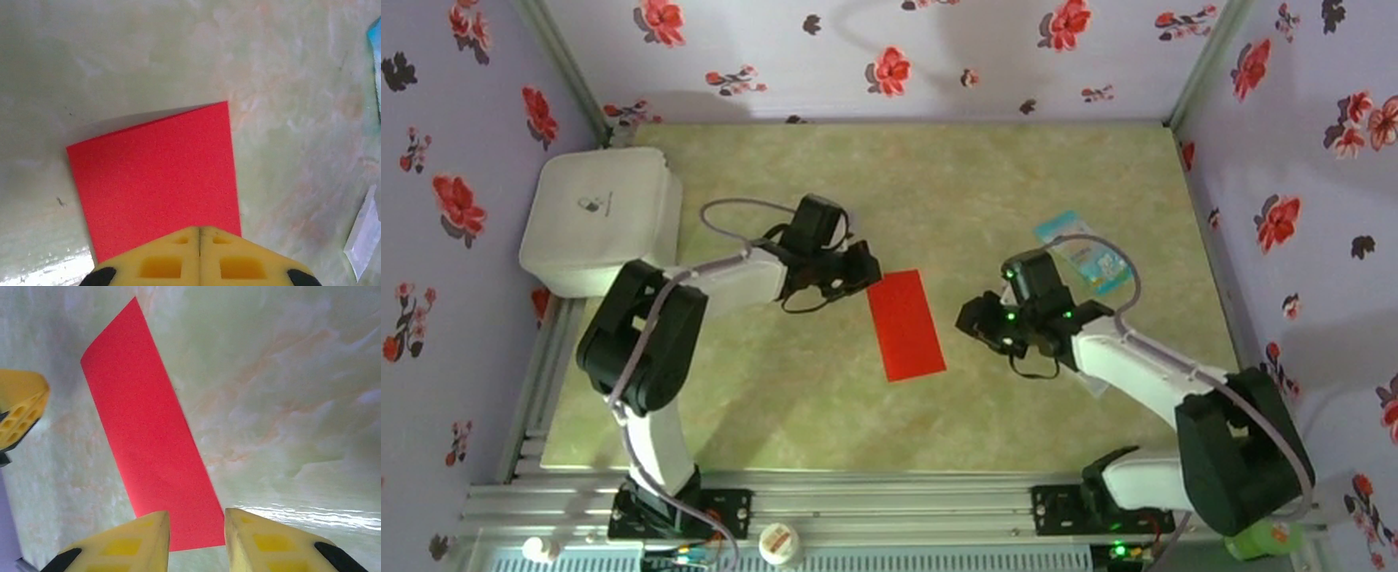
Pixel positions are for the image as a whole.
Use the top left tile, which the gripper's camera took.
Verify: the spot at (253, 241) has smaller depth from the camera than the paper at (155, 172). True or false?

False

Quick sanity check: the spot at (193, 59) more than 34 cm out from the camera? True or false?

False

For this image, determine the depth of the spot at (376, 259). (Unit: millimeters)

438 mm

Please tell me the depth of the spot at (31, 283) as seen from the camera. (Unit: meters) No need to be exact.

0.11 m

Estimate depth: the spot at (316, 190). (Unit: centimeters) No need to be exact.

26 cm

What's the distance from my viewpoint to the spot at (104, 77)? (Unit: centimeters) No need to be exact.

12 cm

